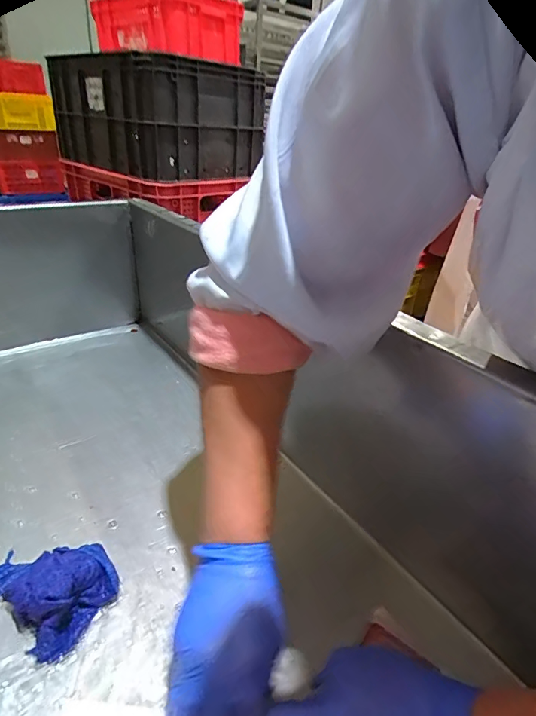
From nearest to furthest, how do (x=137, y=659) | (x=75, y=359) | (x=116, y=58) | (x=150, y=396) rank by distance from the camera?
(x=137, y=659)
(x=150, y=396)
(x=75, y=359)
(x=116, y=58)

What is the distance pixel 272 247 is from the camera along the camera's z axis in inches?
10.36

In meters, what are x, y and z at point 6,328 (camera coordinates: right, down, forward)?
(-0.449, -0.050, 0.725)

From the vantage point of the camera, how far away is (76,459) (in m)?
0.52

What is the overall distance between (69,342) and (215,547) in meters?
0.56

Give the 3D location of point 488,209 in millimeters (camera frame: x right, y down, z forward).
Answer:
(113, -76, 217)

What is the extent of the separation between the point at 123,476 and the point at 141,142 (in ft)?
2.23

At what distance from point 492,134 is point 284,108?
0.377ft

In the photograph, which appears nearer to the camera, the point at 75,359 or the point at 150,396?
the point at 150,396

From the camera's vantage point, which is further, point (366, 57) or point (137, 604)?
point (137, 604)

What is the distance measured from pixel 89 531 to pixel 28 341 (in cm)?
44.8

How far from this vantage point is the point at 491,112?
0.18 m

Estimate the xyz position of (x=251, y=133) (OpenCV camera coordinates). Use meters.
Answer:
(-0.041, -0.547, 1.029)

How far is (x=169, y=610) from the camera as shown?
37.1 centimetres

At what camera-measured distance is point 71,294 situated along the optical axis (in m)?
0.76

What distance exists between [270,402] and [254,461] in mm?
46

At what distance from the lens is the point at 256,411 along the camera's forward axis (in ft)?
1.03

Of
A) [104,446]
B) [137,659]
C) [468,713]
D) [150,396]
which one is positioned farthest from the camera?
[150,396]

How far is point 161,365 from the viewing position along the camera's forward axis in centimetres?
71.6

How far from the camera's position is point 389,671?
280 millimetres

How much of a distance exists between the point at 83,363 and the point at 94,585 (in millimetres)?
421

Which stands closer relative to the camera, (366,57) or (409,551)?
(366,57)

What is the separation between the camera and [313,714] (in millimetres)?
268
